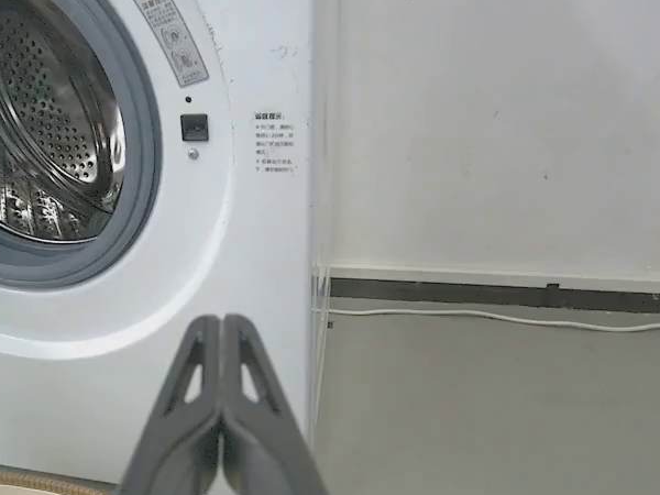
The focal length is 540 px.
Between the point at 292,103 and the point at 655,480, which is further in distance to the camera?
the point at 655,480

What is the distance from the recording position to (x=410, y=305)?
1.10 m

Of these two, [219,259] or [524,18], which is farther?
[524,18]

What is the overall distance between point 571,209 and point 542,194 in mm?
55

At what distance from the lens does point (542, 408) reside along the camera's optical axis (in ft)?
2.83

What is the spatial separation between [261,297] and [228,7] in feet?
0.78

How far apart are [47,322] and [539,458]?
661 millimetres

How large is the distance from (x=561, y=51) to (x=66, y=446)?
90.0cm

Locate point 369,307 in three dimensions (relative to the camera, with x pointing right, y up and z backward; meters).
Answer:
(0.073, -0.119, -1.104)

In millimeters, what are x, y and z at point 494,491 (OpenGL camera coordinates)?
(207, -311, -722)

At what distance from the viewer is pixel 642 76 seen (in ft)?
3.03

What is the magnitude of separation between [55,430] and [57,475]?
11.8 centimetres

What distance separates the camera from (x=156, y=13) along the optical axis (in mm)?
407

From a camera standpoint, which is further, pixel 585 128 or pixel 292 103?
pixel 585 128

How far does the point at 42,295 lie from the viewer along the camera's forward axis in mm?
529

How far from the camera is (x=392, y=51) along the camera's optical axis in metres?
0.92

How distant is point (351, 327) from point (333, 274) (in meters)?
0.12

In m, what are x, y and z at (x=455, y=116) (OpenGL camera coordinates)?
(0.195, 0.210, -0.960)

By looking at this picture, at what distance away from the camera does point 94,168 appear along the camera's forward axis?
2.622 ft

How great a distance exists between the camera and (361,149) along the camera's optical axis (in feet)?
3.25

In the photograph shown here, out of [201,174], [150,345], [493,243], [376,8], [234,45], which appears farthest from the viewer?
[493,243]

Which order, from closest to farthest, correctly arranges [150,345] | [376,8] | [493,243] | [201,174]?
[201,174] < [150,345] < [376,8] < [493,243]

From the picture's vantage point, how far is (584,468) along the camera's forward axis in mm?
766
